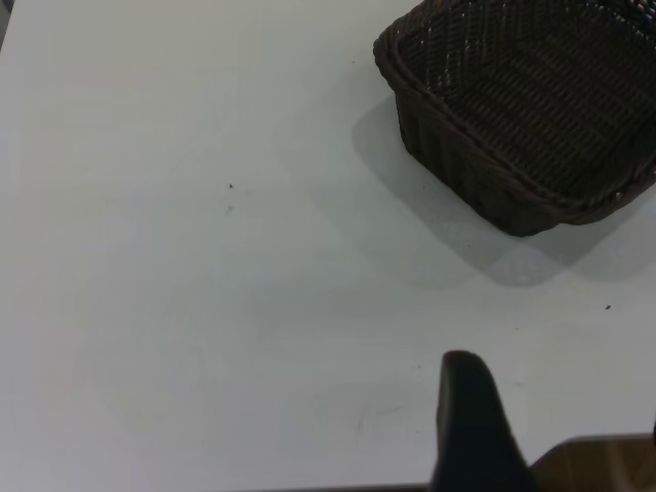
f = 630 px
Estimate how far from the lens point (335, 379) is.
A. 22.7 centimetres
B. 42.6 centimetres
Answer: B. 42.6 centimetres
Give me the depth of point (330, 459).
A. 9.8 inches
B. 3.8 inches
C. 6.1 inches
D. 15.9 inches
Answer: D. 15.9 inches
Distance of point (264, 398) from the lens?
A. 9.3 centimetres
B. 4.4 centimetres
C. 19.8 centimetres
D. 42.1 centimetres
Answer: D. 42.1 centimetres
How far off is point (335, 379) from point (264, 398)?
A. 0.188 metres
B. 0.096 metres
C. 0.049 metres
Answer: C. 0.049 metres
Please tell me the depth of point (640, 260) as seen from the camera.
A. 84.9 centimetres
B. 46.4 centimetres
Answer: B. 46.4 centimetres
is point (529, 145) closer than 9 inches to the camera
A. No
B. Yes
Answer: A. No
